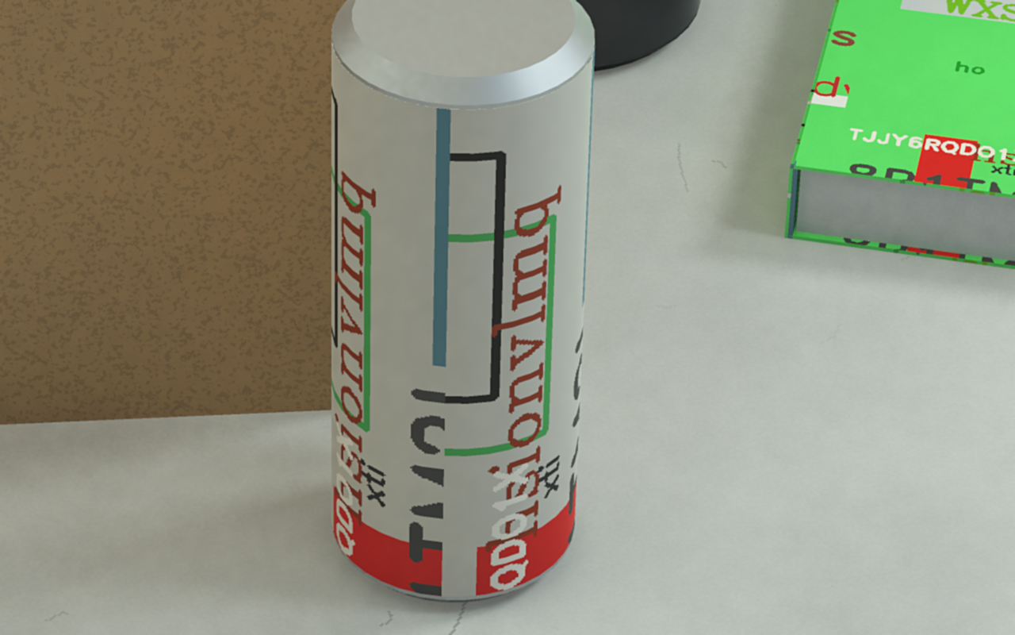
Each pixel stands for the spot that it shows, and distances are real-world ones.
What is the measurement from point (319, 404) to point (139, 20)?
0.364 feet

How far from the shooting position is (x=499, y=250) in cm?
85.9

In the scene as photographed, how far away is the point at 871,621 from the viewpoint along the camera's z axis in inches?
36.00

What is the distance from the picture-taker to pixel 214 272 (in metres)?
0.945

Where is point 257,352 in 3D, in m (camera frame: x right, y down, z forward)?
(-0.056, 0.008, 0.959)

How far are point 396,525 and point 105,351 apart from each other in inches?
3.62

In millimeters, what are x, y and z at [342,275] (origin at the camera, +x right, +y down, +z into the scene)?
(-34, -9, 879)

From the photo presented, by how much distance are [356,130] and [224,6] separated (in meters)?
0.066

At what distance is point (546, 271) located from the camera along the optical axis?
86.9 cm

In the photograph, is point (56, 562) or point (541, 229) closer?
point (541, 229)

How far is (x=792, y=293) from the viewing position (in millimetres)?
1012

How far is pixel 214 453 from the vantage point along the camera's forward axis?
956mm

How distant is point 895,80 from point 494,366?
0.691ft

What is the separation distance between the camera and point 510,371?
87.8cm

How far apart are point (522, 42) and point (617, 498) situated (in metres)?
0.138

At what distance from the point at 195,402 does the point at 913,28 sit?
0.725 feet

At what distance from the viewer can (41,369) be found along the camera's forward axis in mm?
955

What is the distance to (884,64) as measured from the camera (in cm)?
105.5

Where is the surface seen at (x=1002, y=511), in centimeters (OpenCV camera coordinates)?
(11.0, 4.3, 94.6)

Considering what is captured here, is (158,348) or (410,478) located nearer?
(410,478)
